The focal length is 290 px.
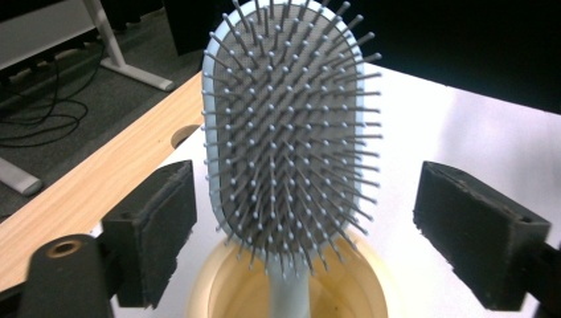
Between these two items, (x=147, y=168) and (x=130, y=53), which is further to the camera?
(x=130, y=53)

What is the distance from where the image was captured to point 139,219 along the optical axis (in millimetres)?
64

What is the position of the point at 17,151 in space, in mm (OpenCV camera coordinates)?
(-1104, -28, 1201)

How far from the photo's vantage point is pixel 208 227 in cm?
25.7

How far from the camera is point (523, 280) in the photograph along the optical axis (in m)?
0.064

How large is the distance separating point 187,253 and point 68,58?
6.536 ft

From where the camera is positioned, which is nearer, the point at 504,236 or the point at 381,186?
the point at 504,236

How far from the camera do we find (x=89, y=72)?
1.609 metres

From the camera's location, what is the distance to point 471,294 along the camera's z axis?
0.736ft

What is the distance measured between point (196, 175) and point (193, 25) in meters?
1.306

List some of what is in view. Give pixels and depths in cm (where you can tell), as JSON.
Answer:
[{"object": "cream ringed holder", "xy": [218, 293], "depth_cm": 13.6}, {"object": "pale blue hairbrush", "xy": [291, 126]}]

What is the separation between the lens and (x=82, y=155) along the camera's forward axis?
120.6 centimetres

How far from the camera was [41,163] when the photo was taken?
45.89 inches

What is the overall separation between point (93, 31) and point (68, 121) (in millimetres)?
752

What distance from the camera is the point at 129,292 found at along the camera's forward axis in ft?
0.222

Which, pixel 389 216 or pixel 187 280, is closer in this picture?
pixel 187 280

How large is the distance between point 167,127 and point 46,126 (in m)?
1.323

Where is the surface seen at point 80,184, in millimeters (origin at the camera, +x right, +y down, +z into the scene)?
(-215, 29, 307)
